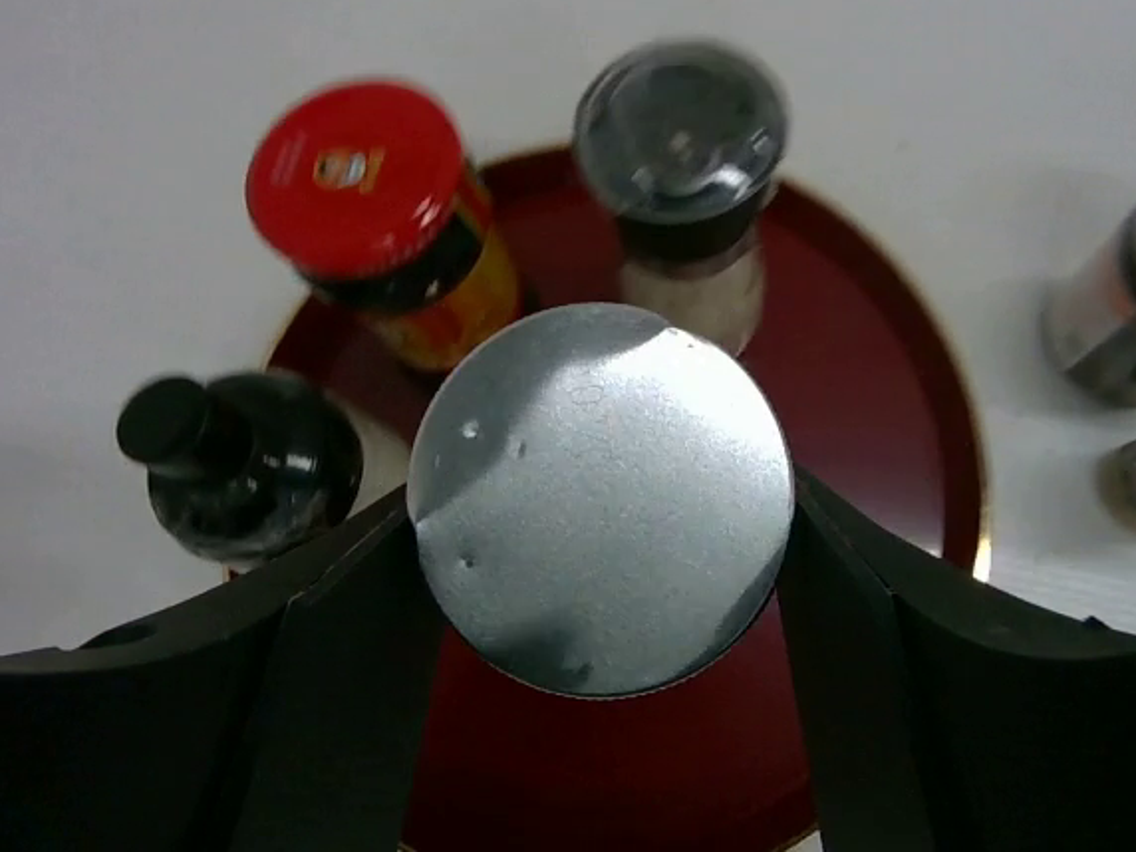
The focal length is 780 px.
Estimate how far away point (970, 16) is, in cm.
39.7
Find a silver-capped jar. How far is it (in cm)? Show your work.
Location: (682, 122)
Opposite edges: (584, 178), (763, 204)
Apparent size = √((763 - 584)² + (204 - 178)²) = 181 px
Actual size ≈ 5.2 cm
Depth = focal length · actual size / apparent size = 780 · 5.2 / 181 = 22.4 cm
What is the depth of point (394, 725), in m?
0.11
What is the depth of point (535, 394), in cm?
11.9
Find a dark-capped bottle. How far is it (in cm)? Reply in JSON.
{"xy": [249, 455], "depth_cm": 21.5}
